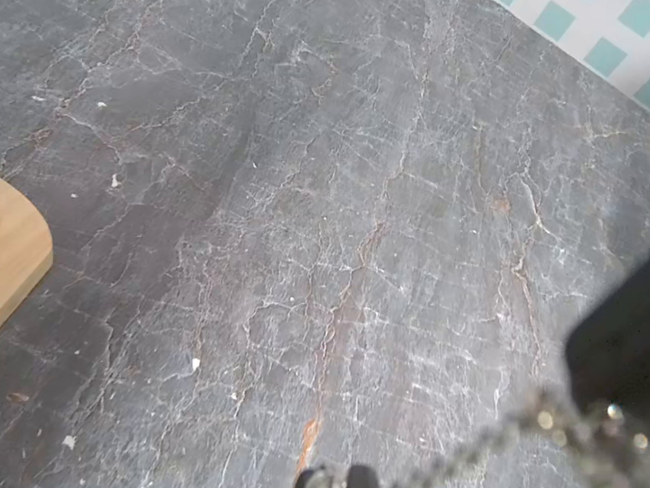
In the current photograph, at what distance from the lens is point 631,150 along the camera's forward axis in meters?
0.449

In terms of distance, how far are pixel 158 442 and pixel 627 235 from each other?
331mm

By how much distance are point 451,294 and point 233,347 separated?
0.125 meters

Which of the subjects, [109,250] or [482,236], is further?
[482,236]

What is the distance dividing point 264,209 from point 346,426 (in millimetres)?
110

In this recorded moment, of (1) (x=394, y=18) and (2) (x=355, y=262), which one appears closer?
(2) (x=355, y=262)

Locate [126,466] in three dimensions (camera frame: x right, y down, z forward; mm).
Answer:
(-74, 77, 219)

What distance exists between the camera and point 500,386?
0.959 ft

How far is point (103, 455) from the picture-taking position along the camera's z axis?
0.716 ft

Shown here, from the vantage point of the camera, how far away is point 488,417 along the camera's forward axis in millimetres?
281

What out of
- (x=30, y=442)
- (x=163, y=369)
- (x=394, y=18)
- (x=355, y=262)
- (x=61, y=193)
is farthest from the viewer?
(x=394, y=18)

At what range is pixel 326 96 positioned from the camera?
0.358m

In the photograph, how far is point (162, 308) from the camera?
0.830ft

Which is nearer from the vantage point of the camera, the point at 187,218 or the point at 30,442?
the point at 30,442

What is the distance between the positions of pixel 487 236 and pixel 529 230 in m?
0.035

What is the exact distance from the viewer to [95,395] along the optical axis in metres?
0.227

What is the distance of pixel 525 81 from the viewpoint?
449 millimetres

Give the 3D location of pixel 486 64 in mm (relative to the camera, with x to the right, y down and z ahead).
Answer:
(131, -137, 442)

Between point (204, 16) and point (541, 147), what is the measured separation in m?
0.255

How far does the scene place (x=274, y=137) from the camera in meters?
0.326

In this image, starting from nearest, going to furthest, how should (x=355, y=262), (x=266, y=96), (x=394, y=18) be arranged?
(x=355, y=262) → (x=266, y=96) → (x=394, y=18)

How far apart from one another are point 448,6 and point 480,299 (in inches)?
10.55

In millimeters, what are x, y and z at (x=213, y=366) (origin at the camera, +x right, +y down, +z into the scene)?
(-48, 48, 248)
